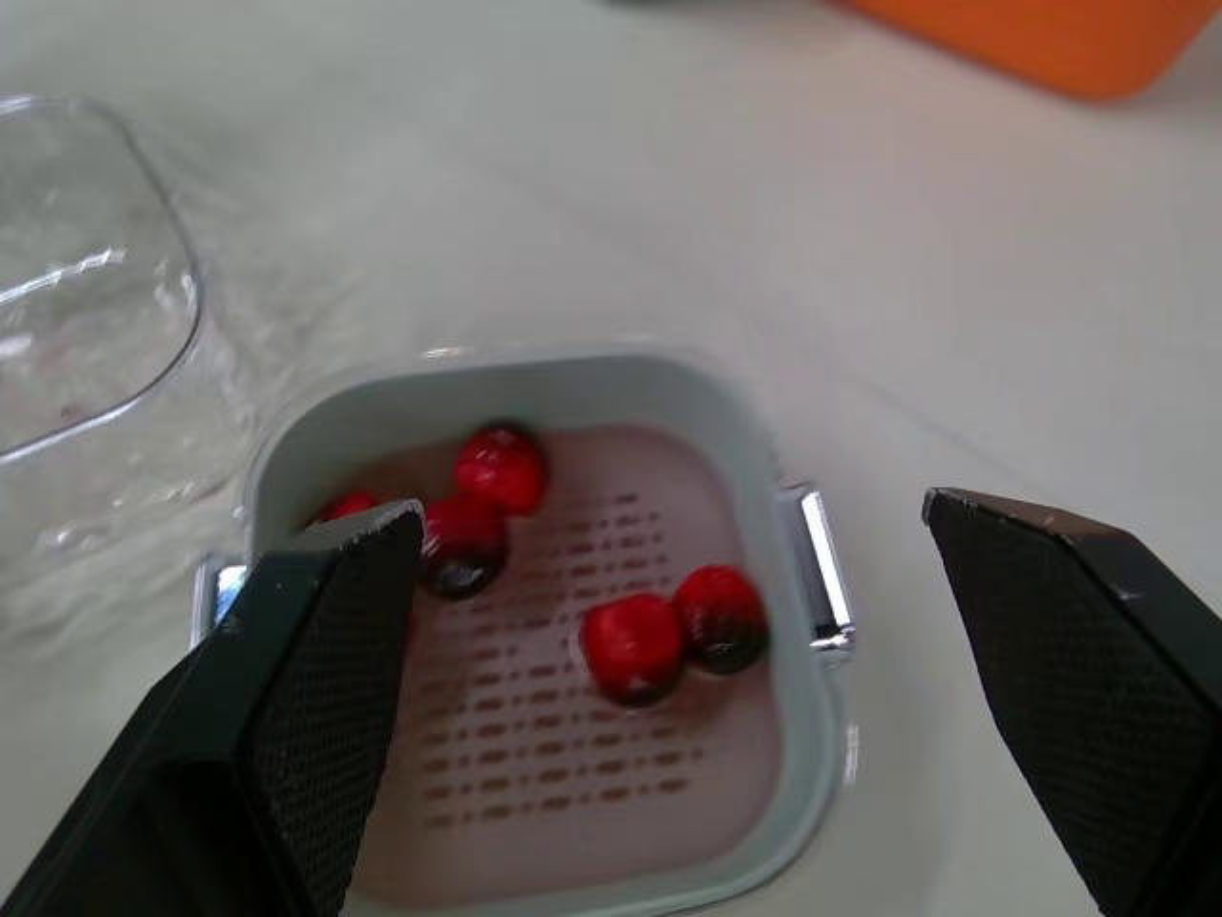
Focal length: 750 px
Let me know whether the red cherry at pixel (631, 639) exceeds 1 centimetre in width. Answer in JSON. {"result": true}
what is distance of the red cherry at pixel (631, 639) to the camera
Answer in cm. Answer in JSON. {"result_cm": 21}
